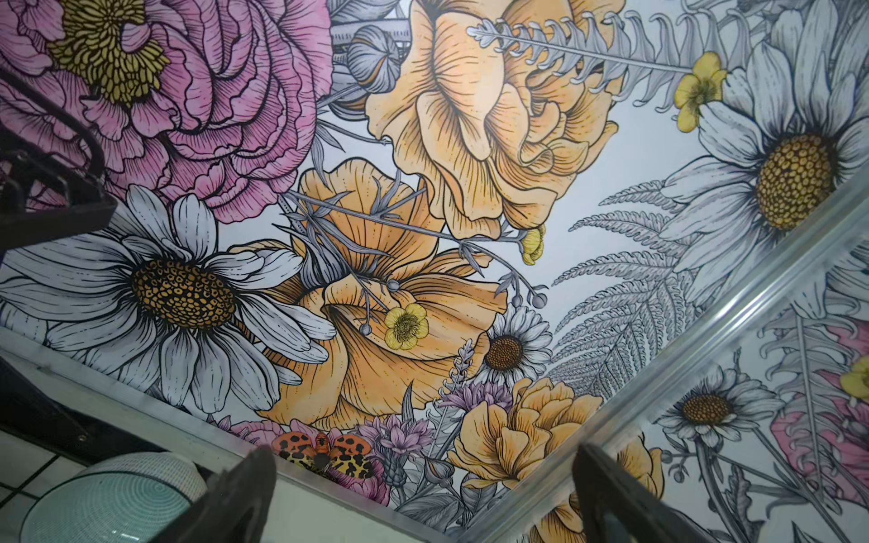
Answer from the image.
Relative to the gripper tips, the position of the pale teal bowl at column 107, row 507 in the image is lower.
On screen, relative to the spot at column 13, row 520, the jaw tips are higher.
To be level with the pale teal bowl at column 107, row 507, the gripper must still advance 60 millimeters.
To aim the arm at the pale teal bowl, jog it 212 millimeters left and 126 millimeters down.
